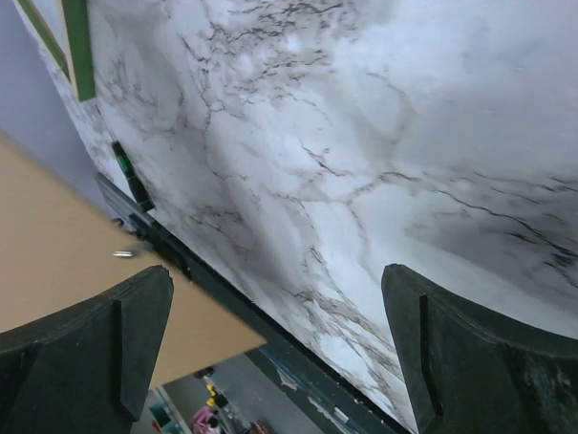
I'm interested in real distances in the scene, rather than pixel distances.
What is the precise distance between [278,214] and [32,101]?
0.637 m

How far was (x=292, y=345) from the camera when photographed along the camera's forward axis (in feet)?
1.181

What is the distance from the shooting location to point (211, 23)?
202mm

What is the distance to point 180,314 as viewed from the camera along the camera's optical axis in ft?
0.803

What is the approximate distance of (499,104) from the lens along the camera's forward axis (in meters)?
0.110

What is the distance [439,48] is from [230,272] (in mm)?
311

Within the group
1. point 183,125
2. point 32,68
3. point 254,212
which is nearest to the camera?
point 254,212

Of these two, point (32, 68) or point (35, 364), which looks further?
point (32, 68)

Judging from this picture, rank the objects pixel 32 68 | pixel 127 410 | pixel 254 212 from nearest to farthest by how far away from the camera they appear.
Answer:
pixel 127 410, pixel 254 212, pixel 32 68

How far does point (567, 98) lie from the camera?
9.7cm

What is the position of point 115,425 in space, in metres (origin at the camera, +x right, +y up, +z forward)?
(-0.047, -0.056, 0.100)

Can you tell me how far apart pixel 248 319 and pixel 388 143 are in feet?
1.067

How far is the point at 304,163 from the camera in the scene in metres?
0.200

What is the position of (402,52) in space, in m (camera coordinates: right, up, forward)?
(0.038, 0.055, 0.126)

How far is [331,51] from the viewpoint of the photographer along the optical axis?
0.488ft

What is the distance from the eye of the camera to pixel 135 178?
49.1 centimetres

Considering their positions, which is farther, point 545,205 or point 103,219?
point 103,219

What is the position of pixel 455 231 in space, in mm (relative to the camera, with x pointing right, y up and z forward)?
(65, -6, 145)

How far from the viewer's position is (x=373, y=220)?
0.586 feet

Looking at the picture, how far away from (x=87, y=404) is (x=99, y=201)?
800 mm

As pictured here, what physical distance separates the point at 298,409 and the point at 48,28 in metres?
0.565

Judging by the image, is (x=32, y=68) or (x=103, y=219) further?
(x=32, y=68)

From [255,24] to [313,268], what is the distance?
14.6 centimetres
